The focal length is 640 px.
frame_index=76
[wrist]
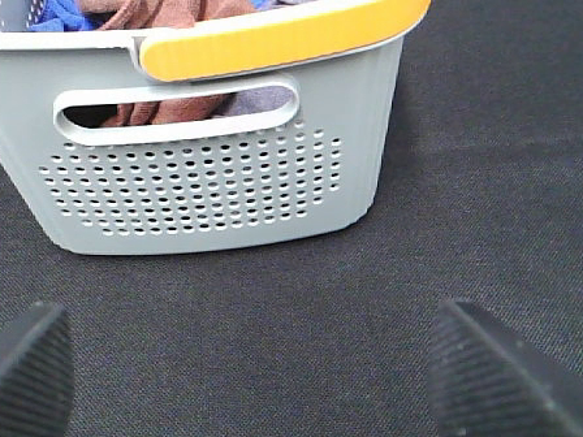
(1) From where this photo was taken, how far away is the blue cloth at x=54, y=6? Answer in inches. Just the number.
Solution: 18.6
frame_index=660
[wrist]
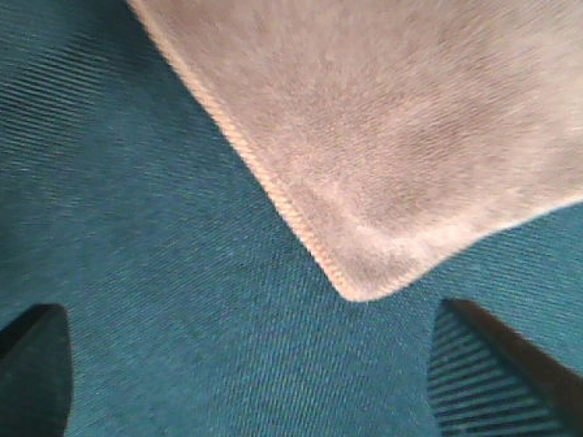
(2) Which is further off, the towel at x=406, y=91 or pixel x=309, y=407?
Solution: pixel x=309, y=407
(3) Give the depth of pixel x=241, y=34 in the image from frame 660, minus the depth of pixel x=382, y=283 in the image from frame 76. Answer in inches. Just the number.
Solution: -8.4
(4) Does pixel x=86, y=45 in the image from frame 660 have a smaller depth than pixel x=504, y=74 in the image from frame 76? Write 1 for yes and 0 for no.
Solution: 1
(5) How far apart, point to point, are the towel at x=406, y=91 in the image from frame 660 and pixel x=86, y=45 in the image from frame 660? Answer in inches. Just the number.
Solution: 4.1
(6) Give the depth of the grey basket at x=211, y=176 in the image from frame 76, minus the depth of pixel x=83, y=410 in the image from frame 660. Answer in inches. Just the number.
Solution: 3.3
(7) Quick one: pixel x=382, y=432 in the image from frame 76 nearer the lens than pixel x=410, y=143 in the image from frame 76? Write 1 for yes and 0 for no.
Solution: 1
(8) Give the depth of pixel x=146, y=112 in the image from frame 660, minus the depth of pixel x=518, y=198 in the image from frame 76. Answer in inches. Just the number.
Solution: -9.3
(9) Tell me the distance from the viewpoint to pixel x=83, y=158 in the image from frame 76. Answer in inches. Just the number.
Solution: 13.2
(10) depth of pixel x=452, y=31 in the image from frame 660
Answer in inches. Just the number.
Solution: 7.8
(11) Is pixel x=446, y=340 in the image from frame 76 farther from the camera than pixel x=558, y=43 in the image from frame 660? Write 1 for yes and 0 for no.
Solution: 0
